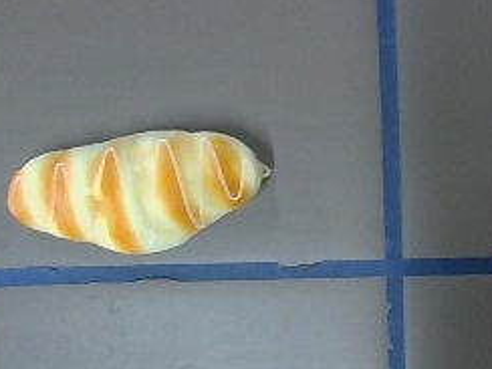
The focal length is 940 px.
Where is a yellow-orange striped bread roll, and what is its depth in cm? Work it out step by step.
Position in the image: (132, 196)
Edge pixels: (17, 221), (267, 167)
Span in the image = sqrt((267 - 17)**2 + (221 - 167)**2) = 256 px
Actual span ~ 13.6 cm
Depth = focal length * actual span / span in the image = 940 * 13.6 / 256 = 49.9 cm
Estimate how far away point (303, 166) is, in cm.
51.2
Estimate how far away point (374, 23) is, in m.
0.497
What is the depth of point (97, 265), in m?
0.525
